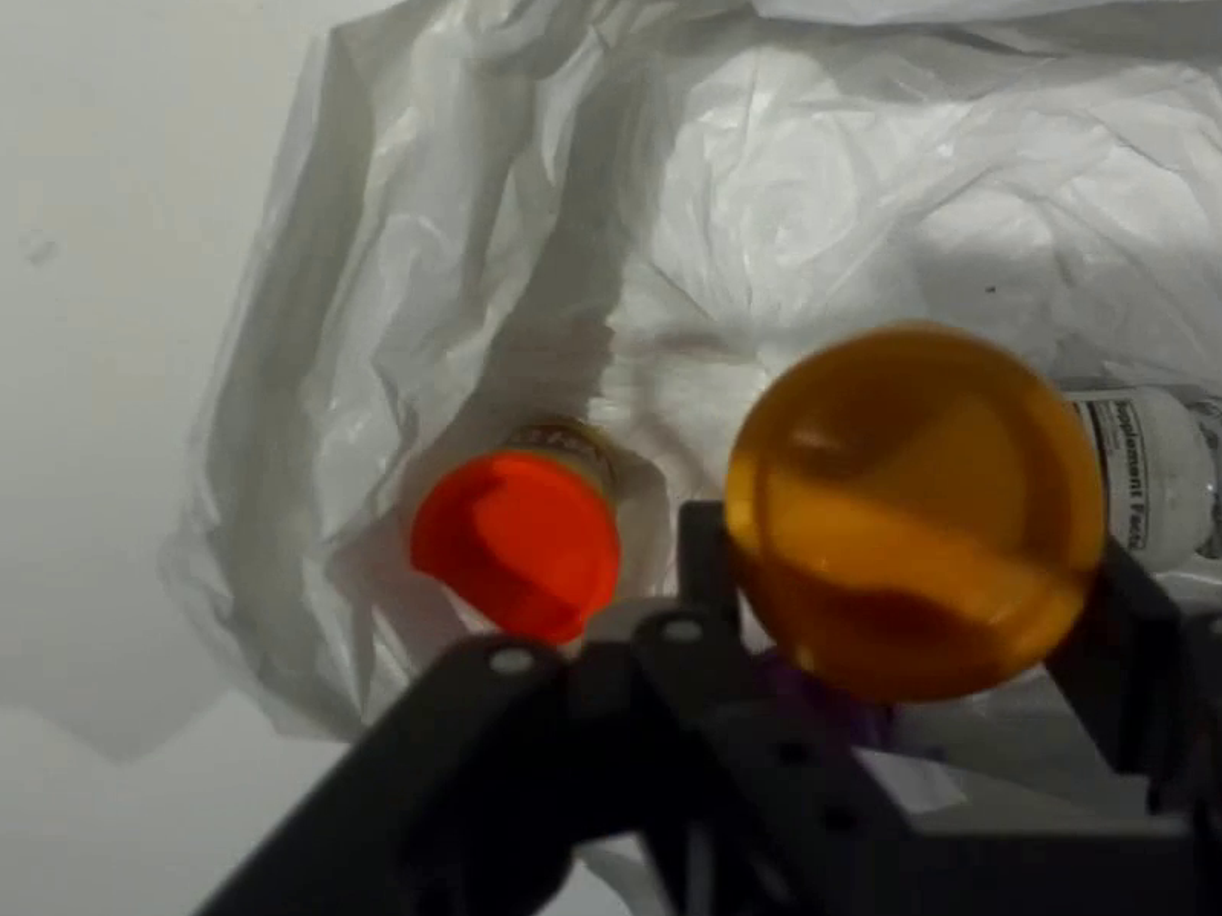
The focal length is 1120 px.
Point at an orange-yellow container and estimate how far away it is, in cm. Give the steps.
Location: (913, 476)
Edges: (873, 332), (960, 695)
Size in pixels = √((960 - 873)² + (695 - 332)²) = 373 px
Real size ≈ 5.1 cm
Distance = focal length × real size / size in pixels = 1120 × 5.1 / 373 = 15.3 cm
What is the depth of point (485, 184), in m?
0.211
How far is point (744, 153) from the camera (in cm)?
28.5
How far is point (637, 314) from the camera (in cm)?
30.1
